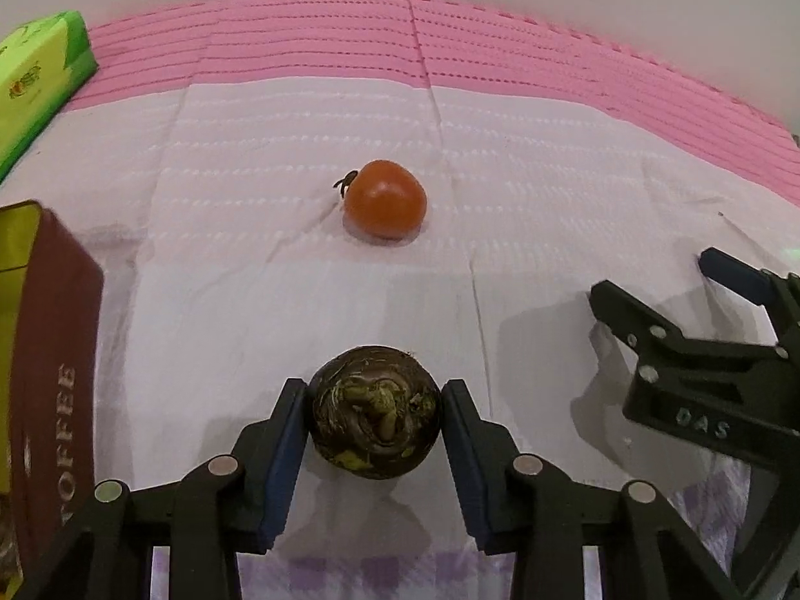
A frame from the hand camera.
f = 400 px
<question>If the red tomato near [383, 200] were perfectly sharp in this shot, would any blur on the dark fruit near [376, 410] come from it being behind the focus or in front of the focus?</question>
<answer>in front of the focus</answer>
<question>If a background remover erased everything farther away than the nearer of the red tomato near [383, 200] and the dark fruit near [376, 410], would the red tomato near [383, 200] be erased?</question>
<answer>yes</answer>
